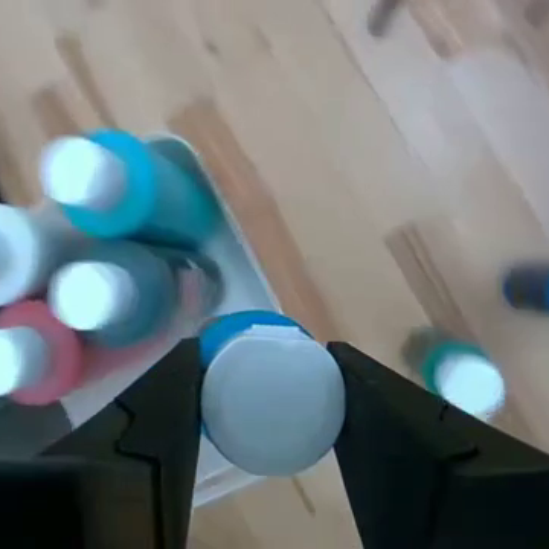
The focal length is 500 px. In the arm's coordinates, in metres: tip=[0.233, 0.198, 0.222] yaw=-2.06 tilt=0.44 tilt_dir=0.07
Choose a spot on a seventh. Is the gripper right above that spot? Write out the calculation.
Seventh: pixel (273, 400)
Spot straight below the gripper: (267, 361)
Offset right in the picture ≈ 0.004 m
Offset up in the picture ≈ -0.003 m
Picture right, in the arm's axes = (cos(yaw), sin(yaw)) = (cos(-2.06), sin(-2.06)) = (-0.470, -0.883)
Picture up, in the arm's axes = (-sin(yaw), cos(yaw)) = (0.883, -0.470)
Move = offset right × picture right + offset up × picture up = 0.004 × (-0.470, -0.883) + (-0.003) × (0.883, -0.470) = (-0.005, -0.002) m
New position = tip + move = (0.233, 0.198) + (-0.005, -0.002) = (0.228, 0.196) m
Length of the move = √((-0.005)² + (-0.002)²) = 0.005 m
Lined up (within 0.02 m)? 0.005 < 0.02, so yes
